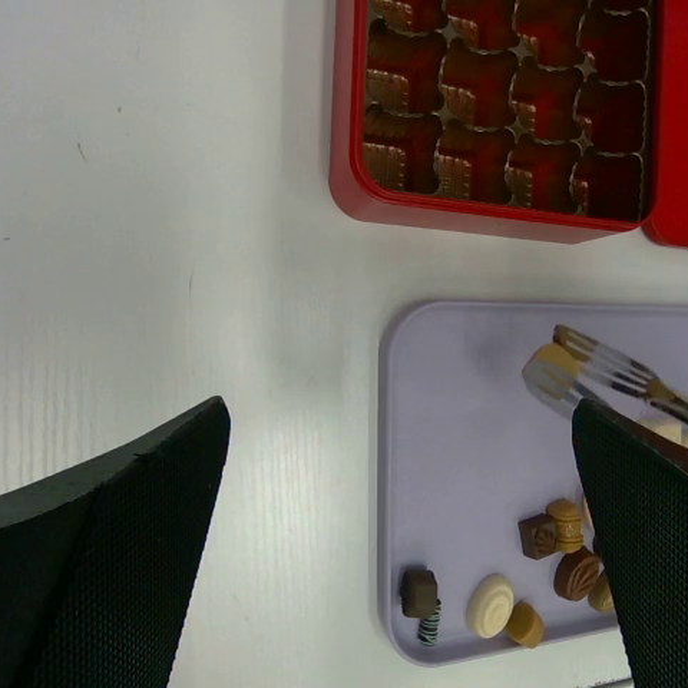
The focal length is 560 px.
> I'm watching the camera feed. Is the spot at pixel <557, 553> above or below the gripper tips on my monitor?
The spot at pixel <557, 553> appears below the gripper tips in the image.
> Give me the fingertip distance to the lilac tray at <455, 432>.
205 millimetres from the fingertips.
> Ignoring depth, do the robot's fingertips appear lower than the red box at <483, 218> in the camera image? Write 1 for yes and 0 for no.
1.
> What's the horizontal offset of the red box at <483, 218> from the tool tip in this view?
Roughly 43 millimetres right.
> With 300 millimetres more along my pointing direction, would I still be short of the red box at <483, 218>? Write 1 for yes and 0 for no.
0
